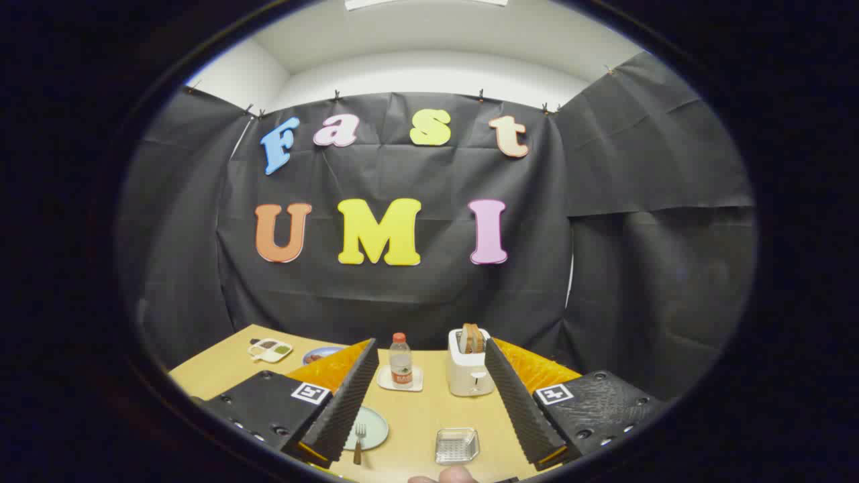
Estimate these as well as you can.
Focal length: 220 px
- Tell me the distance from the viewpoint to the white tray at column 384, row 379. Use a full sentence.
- From the lens, the white tray at column 384, row 379 is about 20.0 inches away.
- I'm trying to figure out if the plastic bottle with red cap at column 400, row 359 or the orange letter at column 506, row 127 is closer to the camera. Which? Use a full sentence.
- In the comparison between the plastic bottle with red cap at column 400, row 359 and the orange letter at column 506, row 127, the closer to the camera is the plastic bottle with red cap.
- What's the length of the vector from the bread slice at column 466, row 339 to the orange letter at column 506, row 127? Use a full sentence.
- The actual distance between the bread slice at column 466, row 339 and the orange letter at column 506, row 127 is close to 42.9 inches.
